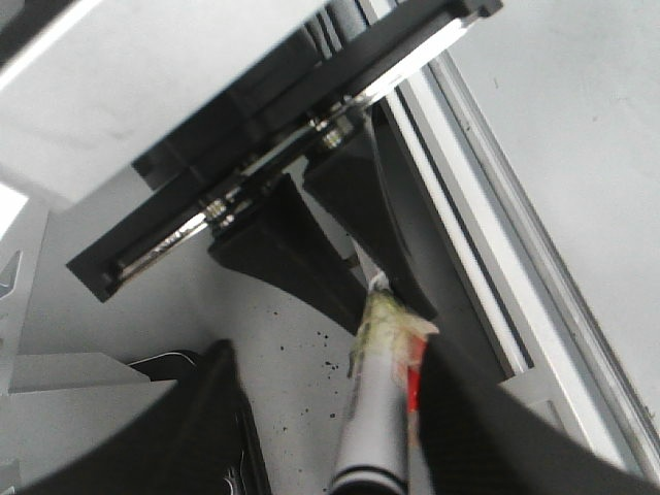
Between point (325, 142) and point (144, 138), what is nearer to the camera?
point (144, 138)

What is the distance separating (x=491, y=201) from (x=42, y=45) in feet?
0.949

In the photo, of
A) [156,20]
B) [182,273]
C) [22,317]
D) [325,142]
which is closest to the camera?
[156,20]

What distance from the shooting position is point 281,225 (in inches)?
6.59

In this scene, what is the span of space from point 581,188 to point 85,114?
8.44 inches

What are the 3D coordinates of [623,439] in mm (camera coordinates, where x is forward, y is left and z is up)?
(254, -145, -101)

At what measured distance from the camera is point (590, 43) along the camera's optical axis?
0.672 feet

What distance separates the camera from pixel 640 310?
21.9cm

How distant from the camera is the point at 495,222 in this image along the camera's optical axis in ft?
1.067

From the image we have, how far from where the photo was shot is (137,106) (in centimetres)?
8.8

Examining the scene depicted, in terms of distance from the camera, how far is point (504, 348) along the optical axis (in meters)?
0.355

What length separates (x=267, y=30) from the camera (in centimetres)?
8.6

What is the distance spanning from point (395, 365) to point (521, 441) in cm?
5.8

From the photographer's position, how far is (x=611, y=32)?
0.194 meters

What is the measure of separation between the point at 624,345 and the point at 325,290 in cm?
15.1

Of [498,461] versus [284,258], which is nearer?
[498,461]

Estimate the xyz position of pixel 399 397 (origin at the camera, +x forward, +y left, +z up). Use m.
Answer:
(0.124, -0.016, -0.039)

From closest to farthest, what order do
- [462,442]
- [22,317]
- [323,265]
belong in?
[462,442] → [323,265] → [22,317]

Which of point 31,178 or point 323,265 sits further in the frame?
point 323,265

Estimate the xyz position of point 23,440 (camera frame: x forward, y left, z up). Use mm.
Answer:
(498, 304, -200)

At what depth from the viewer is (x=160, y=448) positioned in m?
0.081

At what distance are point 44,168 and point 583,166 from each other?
0.215 metres

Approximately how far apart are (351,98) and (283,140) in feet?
0.080
